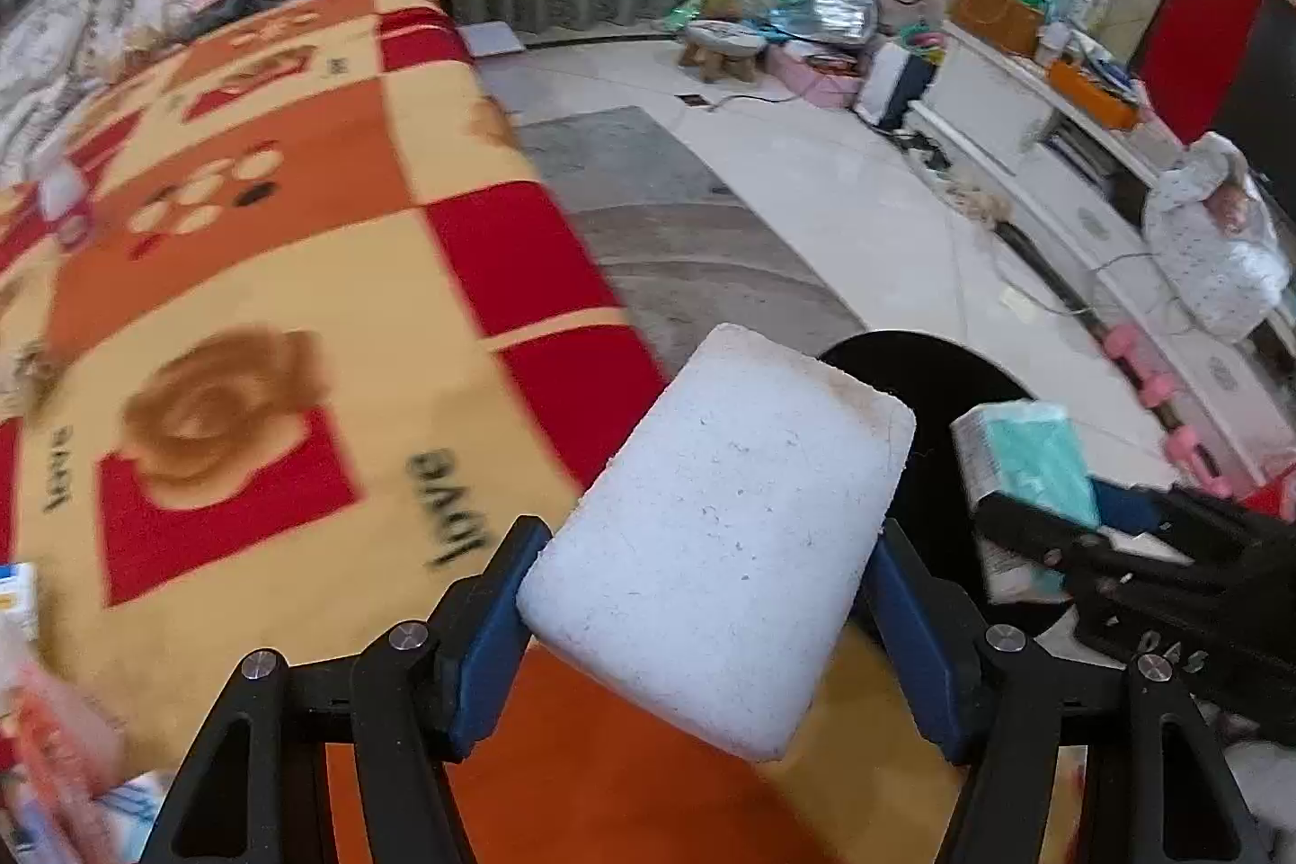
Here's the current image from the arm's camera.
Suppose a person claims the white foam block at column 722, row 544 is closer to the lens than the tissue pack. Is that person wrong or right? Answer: right
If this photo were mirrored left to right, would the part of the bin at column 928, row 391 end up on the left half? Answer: yes
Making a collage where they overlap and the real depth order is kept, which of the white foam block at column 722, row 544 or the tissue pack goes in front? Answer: the white foam block
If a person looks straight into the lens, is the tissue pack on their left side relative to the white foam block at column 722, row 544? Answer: yes
